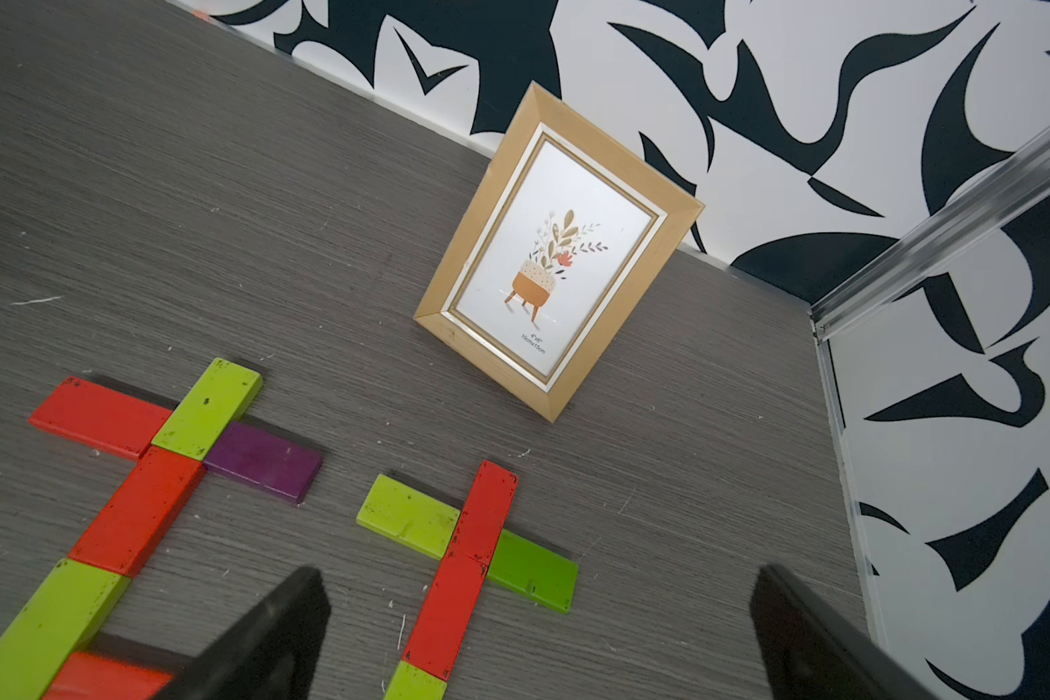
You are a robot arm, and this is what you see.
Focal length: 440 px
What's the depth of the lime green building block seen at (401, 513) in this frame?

28.6 cm

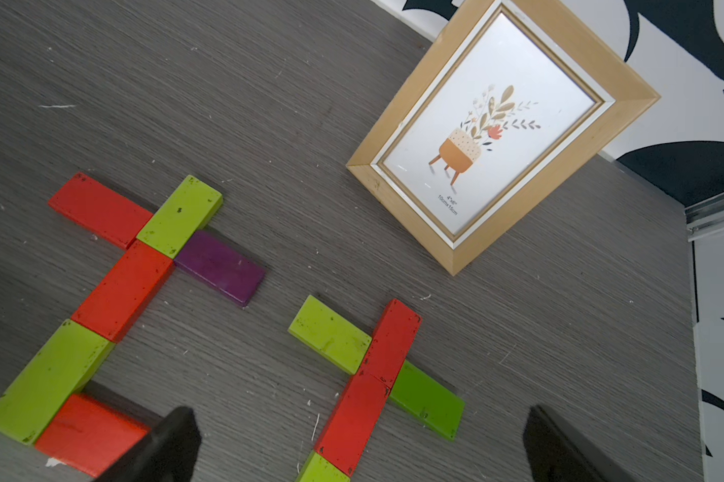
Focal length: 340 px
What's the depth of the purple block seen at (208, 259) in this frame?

25.1 cm

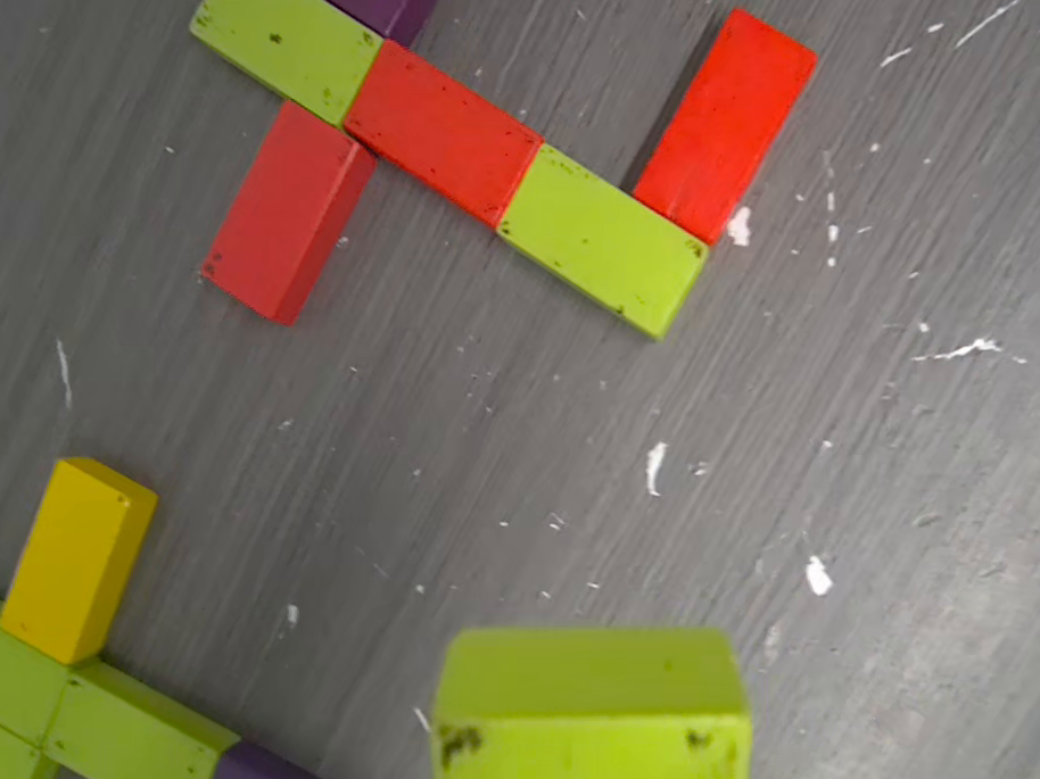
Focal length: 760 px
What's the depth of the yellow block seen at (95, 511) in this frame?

25.8 cm

